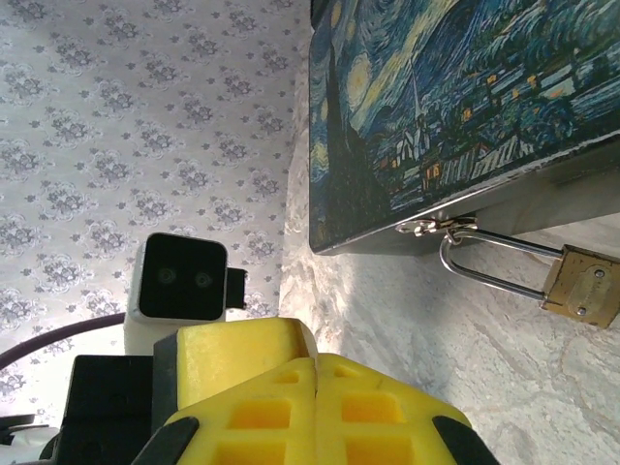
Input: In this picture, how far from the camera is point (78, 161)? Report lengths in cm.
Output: 60.9 cm.
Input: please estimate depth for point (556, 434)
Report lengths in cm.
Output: 18.0 cm.
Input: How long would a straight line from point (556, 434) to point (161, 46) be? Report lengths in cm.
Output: 72.5 cm.
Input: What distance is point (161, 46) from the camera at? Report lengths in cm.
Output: 64.1 cm.
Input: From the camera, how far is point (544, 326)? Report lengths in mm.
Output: 189 mm.
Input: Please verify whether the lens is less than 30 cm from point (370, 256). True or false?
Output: False.
